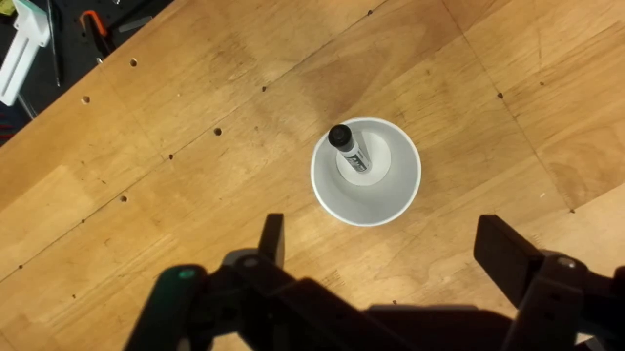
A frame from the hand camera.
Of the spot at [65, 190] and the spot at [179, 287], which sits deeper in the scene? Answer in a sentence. For the spot at [65, 190] versus the spot at [179, 287], the deeper object is the spot at [65, 190].
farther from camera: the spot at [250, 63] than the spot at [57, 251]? no
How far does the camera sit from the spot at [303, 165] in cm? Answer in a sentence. Looking through the camera, the spot at [303, 165] is about 42.8 centimetres away.
